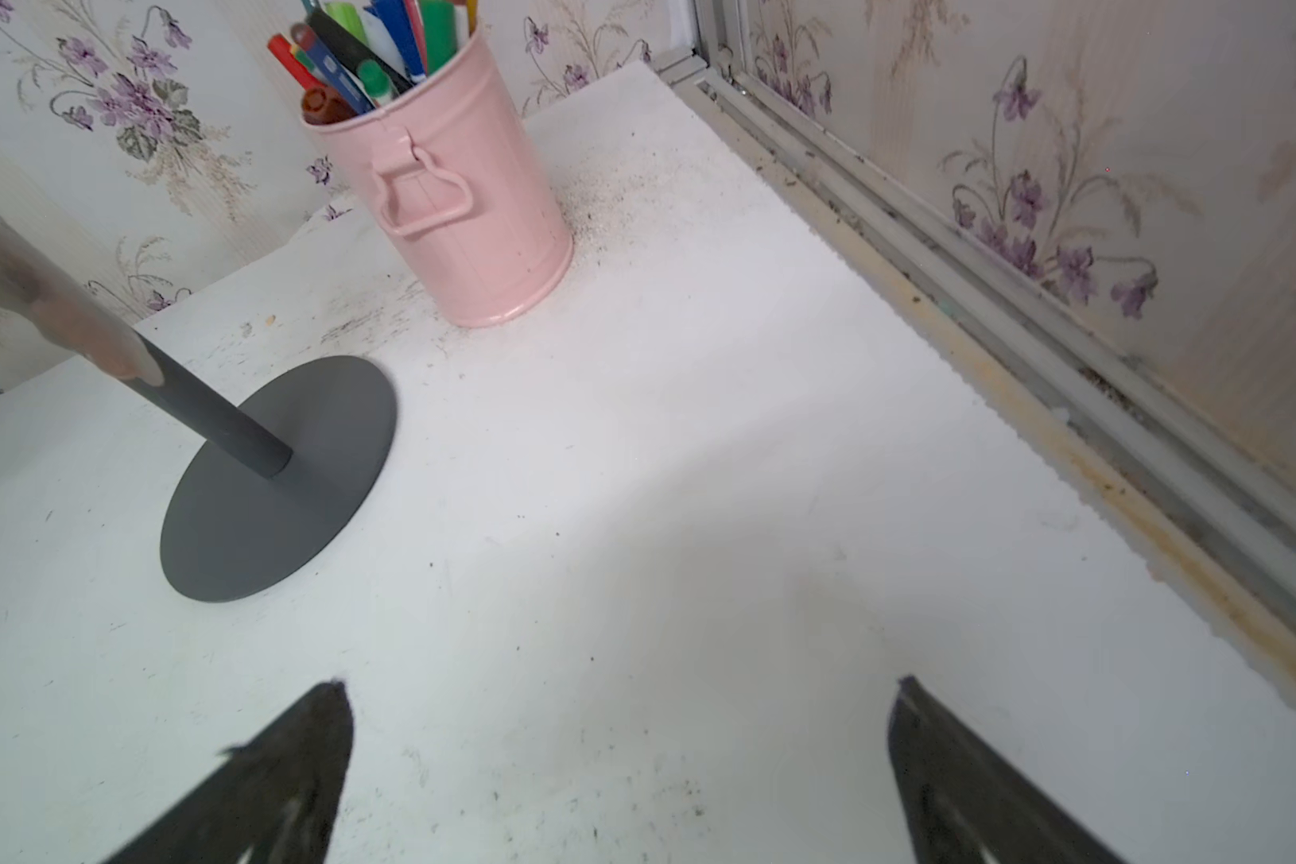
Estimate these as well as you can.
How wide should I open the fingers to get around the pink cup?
0.083 m
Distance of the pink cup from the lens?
0.238 m
